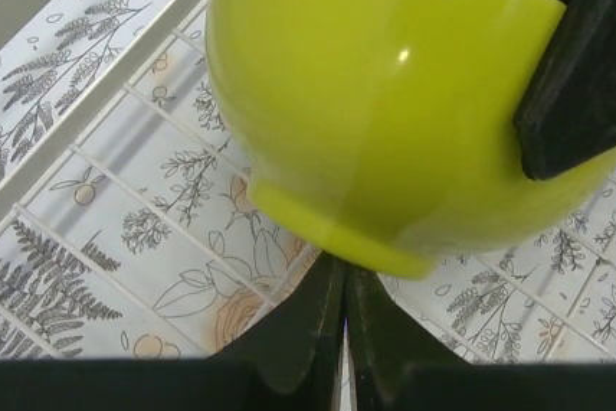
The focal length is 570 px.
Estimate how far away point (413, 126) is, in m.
0.096
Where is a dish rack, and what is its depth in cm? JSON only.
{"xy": [104, 234], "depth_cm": 22.2}
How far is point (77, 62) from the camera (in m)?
0.239
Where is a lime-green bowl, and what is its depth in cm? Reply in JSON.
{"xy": [376, 52], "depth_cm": 9.4}
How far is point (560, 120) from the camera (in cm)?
9.2
